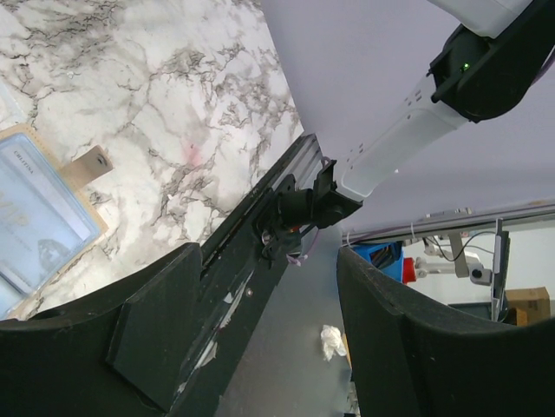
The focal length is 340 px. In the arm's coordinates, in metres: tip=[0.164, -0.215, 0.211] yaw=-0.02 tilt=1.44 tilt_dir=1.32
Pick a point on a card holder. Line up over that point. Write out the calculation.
Card holder: pixel (35, 217)
Where the gripper would land: (30, 295)
Offset right in the image ≈ -0.013 m
Offset up in the image ≈ 0.054 m
Image right, in the arm's axes = (cos(yaw), sin(yaw)) = (cos(-0.02), sin(-0.02)) = (1.000, -0.020)
Image up, in the arm's axes = (-sin(yaw), cos(yaw)) = (0.020, 1.000)
Move = offset right · image right + offset up · image up = -0.013 · (1.000, -0.020) + 0.054 · (0.020, 1.000) = (-0.012, 0.054) m
New position = tip + move = (0.164, -0.215) + (-0.012, 0.054) = (0.152, -0.161) m
Distance to move = √((-0.012)² + 0.054²) = 0.055 m
Lined up to begin with (within 0.02 m)? 0.055 ≥ 0.02, so no
